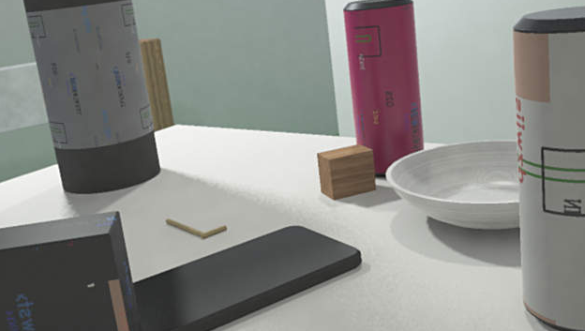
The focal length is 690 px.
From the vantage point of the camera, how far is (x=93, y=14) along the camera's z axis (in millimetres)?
552

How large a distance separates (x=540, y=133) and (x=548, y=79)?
0.02 metres

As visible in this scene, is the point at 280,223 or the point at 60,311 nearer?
the point at 60,311

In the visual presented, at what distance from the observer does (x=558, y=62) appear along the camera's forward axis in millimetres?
264

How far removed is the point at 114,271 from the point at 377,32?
29.6 cm

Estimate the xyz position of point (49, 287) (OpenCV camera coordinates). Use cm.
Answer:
(-9.6, 4.8, 27.3)

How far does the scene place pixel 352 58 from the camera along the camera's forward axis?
52.1 centimetres

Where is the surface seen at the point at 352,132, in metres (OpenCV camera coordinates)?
(0.095, -0.052, 1.093)

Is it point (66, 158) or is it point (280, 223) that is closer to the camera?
point (280, 223)

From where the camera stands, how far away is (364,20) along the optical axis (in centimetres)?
50.1

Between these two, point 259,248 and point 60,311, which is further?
point 259,248

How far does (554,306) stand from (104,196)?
15.35 inches

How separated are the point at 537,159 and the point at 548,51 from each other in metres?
0.04

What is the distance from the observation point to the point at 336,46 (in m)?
1.06

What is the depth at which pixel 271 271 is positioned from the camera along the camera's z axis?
1.234 ft

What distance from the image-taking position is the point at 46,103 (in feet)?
1.92

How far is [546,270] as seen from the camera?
29.4 cm
